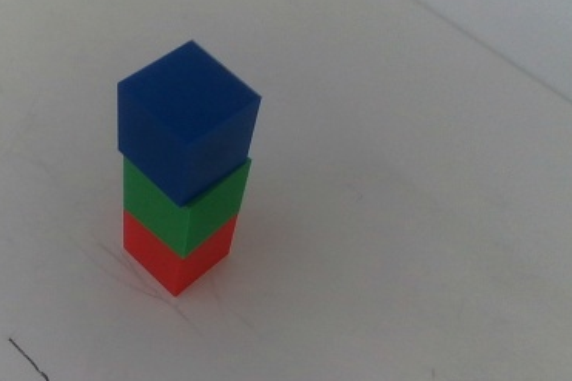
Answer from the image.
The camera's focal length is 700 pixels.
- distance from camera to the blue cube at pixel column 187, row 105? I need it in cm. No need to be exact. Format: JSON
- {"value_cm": 32}
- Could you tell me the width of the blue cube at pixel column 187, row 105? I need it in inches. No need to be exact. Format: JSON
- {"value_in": 3}
